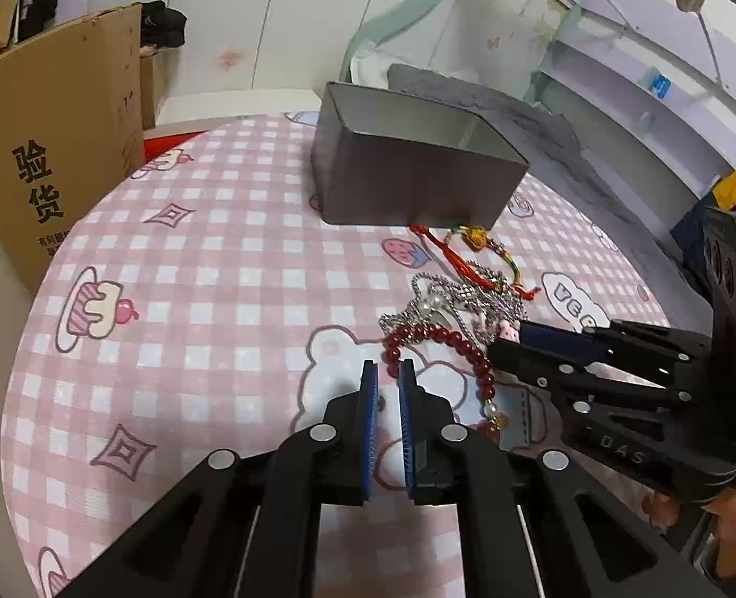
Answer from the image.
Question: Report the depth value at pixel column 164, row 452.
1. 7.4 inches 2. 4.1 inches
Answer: 2. 4.1 inches

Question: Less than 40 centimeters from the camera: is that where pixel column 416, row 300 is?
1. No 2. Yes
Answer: 2. Yes

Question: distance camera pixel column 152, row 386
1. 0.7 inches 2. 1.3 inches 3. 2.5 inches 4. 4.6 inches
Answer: 4. 4.6 inches

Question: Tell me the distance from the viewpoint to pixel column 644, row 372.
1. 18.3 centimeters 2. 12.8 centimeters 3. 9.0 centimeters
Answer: 2. 12.8 centimeters

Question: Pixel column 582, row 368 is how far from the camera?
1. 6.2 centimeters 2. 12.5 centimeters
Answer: 2. 12.5 centimeters

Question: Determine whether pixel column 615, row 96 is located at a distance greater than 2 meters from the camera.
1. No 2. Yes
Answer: 1. No

